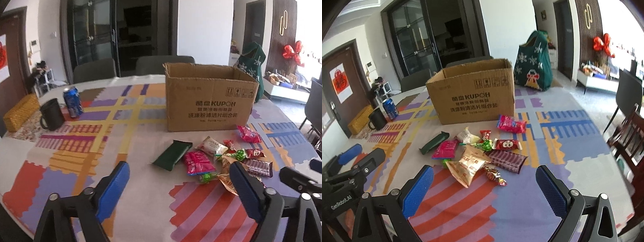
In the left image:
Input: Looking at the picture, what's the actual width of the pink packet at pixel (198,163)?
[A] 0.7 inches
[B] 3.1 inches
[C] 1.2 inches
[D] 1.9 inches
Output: [D]
